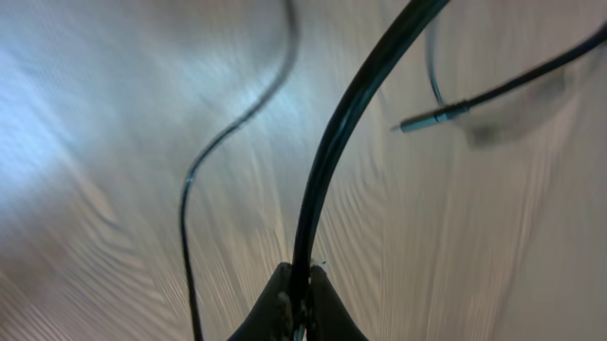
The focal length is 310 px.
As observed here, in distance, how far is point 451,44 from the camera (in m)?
0.291

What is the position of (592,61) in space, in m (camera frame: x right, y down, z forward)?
(0.319, -0.122, 0.338)

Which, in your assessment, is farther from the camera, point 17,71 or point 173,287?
point 173,287

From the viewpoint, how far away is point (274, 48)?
0.257m

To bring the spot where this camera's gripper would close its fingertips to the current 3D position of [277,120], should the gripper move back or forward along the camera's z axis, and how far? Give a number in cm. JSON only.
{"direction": "forward", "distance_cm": 19.4}

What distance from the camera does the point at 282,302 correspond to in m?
0.068

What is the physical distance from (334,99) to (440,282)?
1.209 ft

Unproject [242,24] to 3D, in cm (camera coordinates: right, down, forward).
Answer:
(-4.9, -11.7, 24.2)

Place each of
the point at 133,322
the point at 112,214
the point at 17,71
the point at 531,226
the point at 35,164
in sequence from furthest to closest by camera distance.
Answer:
1. the point at 531,226
2. the point at 133,322
3. the point at 112,214
4. the point at 35,164
5. the point at 17,71

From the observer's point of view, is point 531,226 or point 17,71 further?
point 531,226

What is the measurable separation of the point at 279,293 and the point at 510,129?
1.281ft

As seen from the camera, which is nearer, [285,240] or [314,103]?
[314,103]

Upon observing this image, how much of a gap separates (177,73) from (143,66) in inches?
0.99

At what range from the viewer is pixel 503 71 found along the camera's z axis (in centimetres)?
31.9

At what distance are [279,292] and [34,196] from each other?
310 mm

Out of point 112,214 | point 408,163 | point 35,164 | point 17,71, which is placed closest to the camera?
point 17,71

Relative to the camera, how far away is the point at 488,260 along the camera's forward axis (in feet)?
1.608

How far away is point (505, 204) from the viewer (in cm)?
42.7

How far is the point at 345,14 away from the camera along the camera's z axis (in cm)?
25.6

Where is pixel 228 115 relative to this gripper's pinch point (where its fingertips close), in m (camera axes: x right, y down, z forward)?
(-0.067, -0.084, 0.181)

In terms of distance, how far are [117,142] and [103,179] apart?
41 millimetres

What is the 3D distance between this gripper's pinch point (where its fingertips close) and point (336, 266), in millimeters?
334

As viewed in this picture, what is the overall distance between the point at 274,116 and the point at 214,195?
0.336 feet

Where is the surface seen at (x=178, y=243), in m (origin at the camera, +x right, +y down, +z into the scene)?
(-0.137, 0.079, 0.335)

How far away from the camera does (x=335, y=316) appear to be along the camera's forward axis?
62 millimetres

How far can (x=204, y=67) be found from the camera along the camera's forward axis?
252mm

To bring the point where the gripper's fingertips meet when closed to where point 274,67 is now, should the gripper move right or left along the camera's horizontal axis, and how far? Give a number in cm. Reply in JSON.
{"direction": "left", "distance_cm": 2.5}
